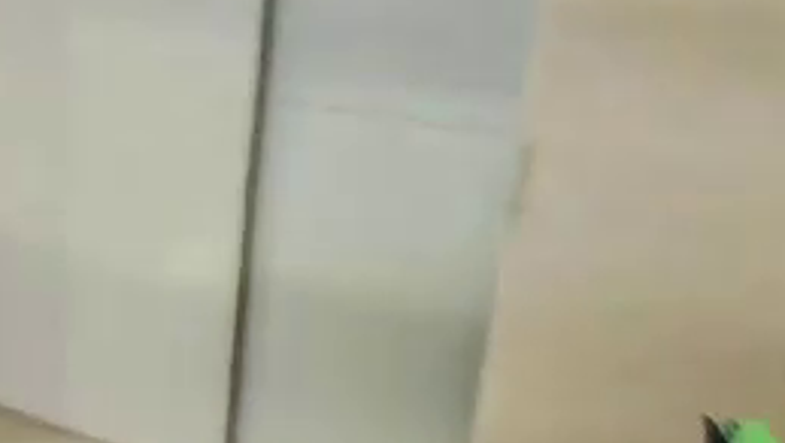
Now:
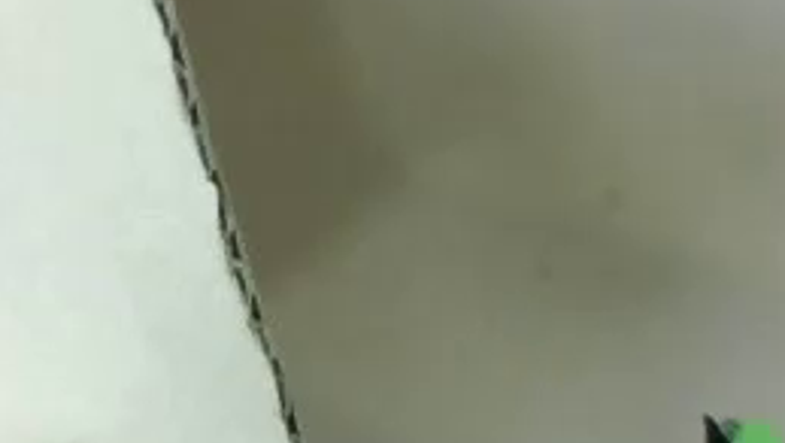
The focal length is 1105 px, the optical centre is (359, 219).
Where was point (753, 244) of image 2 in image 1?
out of view
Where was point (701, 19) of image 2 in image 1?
out of view
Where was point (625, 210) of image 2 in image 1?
out of view
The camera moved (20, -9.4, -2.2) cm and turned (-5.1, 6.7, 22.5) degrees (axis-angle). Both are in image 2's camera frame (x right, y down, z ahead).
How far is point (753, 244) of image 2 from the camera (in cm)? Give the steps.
Same point in image 1: out of view, so can't triangulate
Estimated depth ≈ 26.6 cm
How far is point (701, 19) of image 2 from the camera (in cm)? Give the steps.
Same point in image 1: out of view, so can't triangulate
Estimated depth ≈ 25.1 cm
